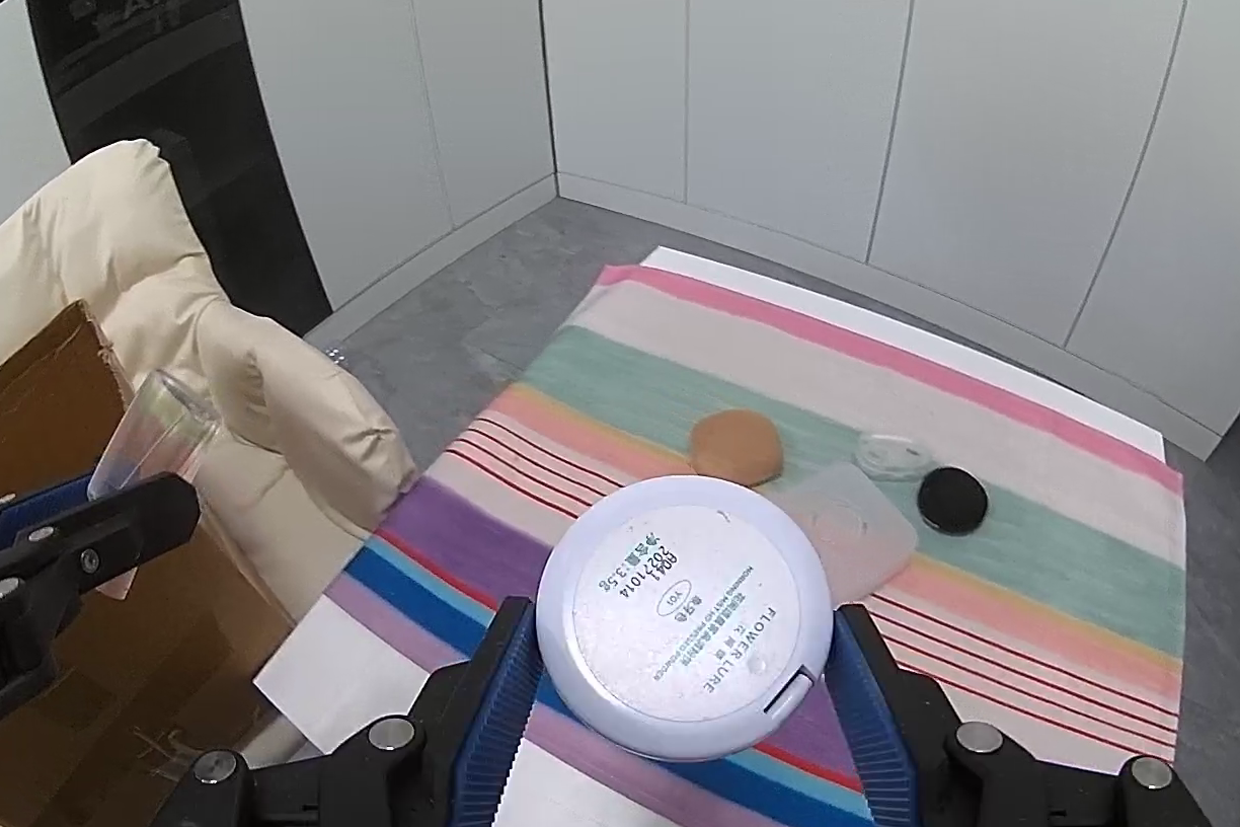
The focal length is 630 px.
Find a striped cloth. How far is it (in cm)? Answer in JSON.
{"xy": [1030, 606], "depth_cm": 36.1}
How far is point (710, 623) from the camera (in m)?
0.110
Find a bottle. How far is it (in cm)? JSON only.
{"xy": [154, 434], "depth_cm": 11.9}
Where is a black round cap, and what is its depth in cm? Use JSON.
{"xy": [951, 502], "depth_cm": 40.8}
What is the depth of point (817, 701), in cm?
32.8
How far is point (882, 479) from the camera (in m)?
0.429
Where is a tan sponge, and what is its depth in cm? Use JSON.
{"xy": [737, 446], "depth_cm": 43.3}
